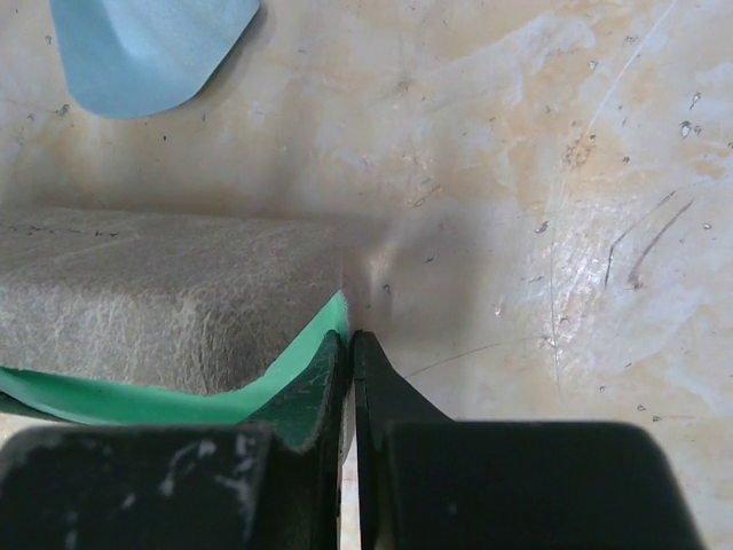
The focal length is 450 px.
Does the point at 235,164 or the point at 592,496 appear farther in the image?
the point at 235,164

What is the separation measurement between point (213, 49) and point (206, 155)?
3.3cm

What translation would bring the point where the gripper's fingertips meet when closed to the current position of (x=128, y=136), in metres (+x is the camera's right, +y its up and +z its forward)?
(-0.078, 0.069, 0.005)

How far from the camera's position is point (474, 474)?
32 millimetres

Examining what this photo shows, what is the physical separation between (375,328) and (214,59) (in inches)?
3.77

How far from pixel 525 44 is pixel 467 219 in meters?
0.049

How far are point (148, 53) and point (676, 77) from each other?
5.88 inches

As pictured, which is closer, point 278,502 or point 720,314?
point 278,502

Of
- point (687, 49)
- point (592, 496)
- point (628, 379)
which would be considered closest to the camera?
point (592, 496)

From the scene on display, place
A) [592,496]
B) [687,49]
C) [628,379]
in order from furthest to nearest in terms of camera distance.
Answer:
[628,379]
[687,49]
[592,496]

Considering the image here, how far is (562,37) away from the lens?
117mm

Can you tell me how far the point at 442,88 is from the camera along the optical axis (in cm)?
12.7

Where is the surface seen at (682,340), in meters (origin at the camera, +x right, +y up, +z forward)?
(0.091, -0.018, 0.128)

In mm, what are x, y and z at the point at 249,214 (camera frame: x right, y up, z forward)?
(-39, 21, 150)

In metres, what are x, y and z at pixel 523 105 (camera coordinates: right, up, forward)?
(0.043, 0.048, 0.123)

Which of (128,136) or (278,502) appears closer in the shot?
(278,502)

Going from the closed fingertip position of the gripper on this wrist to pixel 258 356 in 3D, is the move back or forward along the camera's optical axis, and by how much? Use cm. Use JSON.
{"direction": "back", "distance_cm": 6.5}

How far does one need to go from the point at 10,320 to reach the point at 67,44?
97mm

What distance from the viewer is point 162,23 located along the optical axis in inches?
5.04

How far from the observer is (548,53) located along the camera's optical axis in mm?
119

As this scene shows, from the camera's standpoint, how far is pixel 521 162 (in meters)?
0.127

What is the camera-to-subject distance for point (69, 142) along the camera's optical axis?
0.160 metres

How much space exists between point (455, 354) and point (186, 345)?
0.308 feet

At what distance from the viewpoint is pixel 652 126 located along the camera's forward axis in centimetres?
11.7

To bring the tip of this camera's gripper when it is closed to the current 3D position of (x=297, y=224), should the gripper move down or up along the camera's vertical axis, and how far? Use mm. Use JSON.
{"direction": "up", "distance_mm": 37}

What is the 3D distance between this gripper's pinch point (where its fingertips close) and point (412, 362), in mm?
21

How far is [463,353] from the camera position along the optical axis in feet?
0.475
